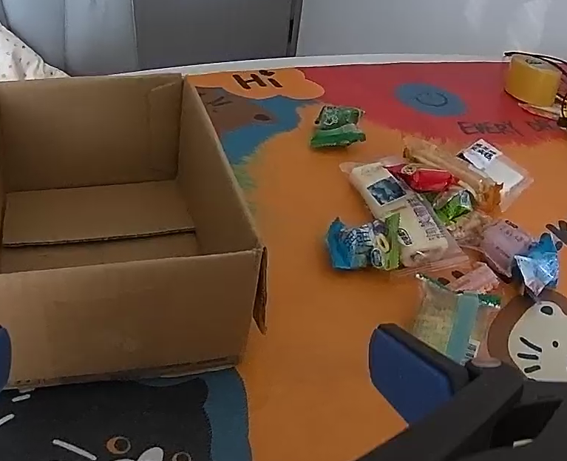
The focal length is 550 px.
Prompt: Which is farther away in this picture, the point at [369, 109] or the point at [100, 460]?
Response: the point at [369, 109]

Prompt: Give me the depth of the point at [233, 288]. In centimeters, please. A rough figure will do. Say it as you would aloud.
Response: twenty-six centimetres

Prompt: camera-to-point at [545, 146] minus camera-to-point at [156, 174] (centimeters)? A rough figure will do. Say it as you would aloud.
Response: seventeen centimetres

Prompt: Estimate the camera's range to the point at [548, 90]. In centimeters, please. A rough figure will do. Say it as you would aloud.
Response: sixty-nine centimetres

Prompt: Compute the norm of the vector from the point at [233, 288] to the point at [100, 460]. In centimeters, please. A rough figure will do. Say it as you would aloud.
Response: twelve centimetres

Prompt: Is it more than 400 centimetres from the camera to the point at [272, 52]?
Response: no

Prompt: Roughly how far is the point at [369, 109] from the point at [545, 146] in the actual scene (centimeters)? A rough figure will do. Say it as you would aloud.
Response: twenty-three centimetres

